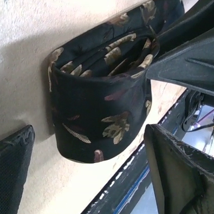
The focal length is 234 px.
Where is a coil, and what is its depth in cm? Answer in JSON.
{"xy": [100, 104], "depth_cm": 14.0}
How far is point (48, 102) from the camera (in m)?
0.160
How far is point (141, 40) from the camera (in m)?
0.195
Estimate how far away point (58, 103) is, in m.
0.144
